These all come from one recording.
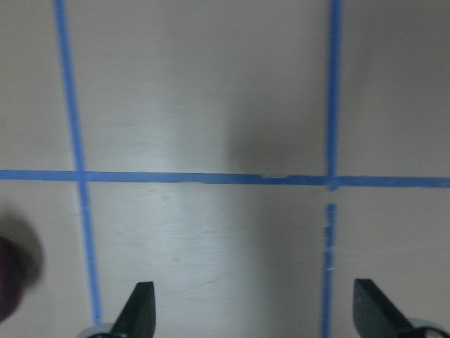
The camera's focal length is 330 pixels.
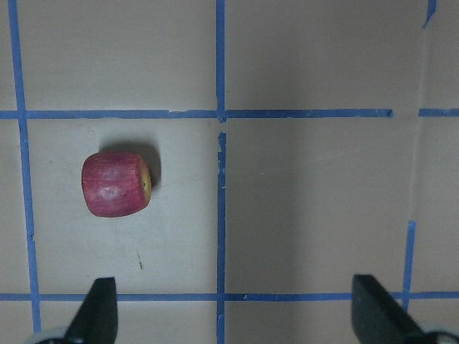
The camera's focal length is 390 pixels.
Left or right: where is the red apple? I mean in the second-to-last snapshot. left
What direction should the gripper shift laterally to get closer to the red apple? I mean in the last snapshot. left
